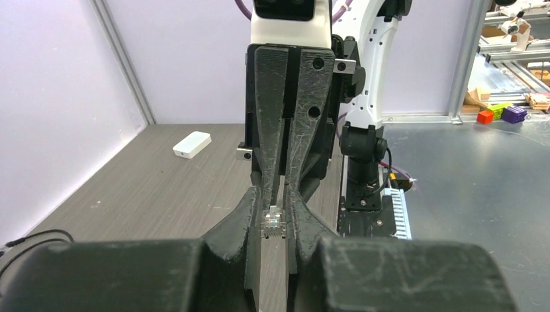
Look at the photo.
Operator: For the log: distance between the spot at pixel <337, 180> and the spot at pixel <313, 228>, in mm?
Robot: 591
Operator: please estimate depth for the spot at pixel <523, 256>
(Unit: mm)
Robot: 453
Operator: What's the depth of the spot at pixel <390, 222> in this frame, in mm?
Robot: 539
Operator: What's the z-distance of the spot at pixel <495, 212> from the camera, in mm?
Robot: 528
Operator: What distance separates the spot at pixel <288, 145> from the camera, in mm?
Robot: 183
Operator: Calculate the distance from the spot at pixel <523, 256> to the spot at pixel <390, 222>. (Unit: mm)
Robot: 205
